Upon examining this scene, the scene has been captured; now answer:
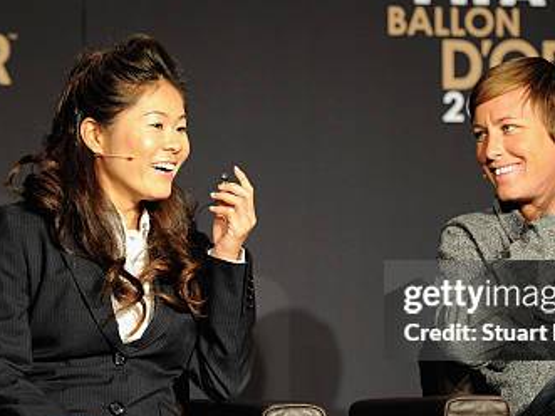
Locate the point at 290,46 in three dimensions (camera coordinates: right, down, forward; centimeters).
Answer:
(4, -47, 912)

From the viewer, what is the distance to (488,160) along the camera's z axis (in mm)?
6603

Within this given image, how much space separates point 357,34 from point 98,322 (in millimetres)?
3215

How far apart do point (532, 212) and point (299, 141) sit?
2.46 metres

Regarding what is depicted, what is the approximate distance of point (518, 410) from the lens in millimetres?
6288

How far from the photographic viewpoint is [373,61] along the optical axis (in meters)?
9.16

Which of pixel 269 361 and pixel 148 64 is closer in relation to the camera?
pixel 148 64

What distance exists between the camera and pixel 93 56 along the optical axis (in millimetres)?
6380

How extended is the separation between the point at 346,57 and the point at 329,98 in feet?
0.43

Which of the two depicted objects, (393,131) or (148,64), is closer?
(148,64)

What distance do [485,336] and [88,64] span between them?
3.18 feet

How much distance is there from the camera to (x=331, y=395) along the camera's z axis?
29.4ft

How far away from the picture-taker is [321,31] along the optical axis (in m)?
9.15

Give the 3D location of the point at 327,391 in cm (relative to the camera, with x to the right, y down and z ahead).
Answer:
(14, 52, 898)

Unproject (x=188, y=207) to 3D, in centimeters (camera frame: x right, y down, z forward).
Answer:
(-18, 0, 656)

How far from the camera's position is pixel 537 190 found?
261 inches

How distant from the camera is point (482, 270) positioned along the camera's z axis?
21.3ft

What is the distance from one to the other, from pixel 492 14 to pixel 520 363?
3.07 m

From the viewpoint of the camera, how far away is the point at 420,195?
915 cm

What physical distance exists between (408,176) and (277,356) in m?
0.67

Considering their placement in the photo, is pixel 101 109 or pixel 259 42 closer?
pixel 101 109
